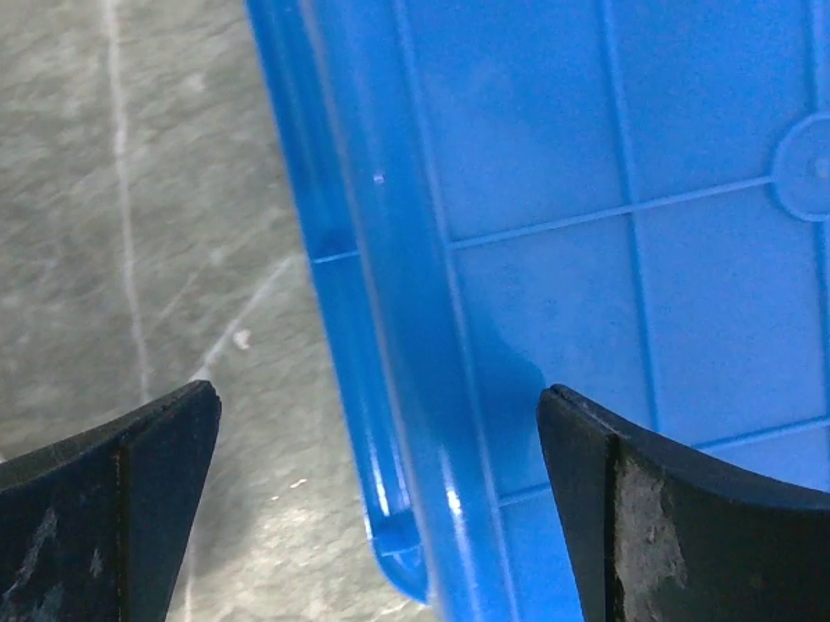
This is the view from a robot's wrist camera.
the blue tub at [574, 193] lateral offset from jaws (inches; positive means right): 2
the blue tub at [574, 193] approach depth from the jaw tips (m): 0.04
